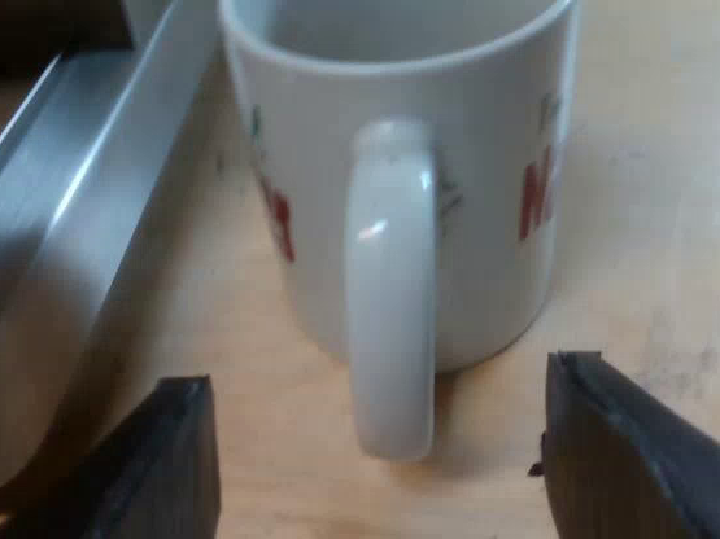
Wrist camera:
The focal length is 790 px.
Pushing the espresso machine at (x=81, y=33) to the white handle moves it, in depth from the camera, closer
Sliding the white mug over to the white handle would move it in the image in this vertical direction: down.
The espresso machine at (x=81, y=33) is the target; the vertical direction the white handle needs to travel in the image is up.
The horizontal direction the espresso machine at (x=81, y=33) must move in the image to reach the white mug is right.
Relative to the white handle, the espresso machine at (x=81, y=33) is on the left in the image.
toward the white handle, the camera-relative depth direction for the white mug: closer
